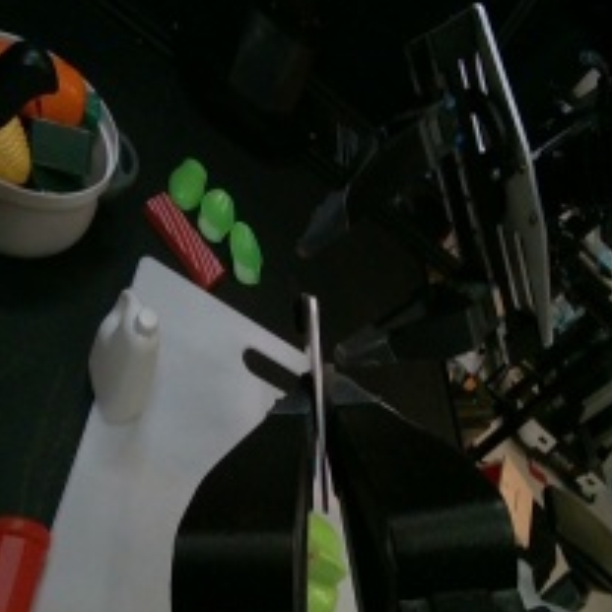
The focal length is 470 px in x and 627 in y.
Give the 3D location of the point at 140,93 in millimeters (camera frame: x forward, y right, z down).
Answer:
(465, -165, -159)

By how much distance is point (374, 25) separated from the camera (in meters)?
0.692

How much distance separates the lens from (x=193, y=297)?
14.82 inches

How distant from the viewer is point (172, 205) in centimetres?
39.8

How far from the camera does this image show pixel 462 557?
7.0cm

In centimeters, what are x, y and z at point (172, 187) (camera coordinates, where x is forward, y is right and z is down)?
(41.8, -11.9, -8.0)

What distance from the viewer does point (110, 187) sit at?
1.061ft

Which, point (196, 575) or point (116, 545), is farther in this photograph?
point (116, 545)

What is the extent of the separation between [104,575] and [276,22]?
47.1 cm

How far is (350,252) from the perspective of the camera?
56.3 cm

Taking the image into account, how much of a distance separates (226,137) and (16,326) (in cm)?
29.4

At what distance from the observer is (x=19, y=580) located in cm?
20.2

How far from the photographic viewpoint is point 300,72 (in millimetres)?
572

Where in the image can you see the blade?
[317, 427]

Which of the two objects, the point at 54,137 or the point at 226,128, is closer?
the point at 54,137

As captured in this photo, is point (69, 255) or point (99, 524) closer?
point (99, 524)

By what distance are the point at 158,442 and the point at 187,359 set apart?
2.30 inches

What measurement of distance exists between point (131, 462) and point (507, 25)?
0.675m
